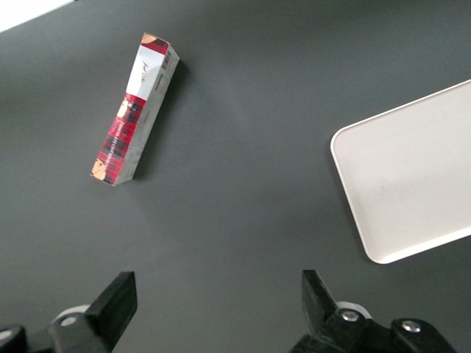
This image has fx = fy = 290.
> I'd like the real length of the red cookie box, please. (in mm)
234 millimeters.
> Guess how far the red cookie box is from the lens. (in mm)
429 millimeters.
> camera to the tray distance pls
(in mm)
509 millimeters.
